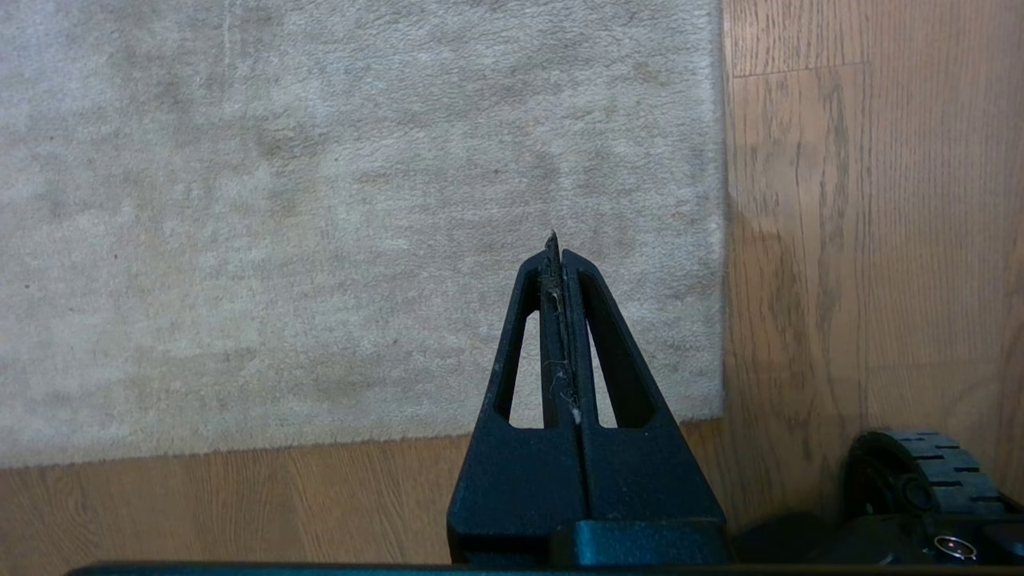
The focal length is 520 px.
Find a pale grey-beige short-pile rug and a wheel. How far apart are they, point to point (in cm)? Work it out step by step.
Pale grey-beige short-pile rug: pixel (297, 169), depth ≈ 52.2 cm
Wheel: pixel (912, 474), depth ≈ 44.4 cm
Difference across the image ≈ 63.4 cm
Depth difference = 52.2 − 44.4 = 7.8 cm
Total distance = √(difference across the image² + depth difference²) = √(63.4² + 7.8²) = 63.9 cm
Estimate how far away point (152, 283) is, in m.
0.557
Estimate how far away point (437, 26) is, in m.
0.488
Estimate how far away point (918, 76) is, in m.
0.473
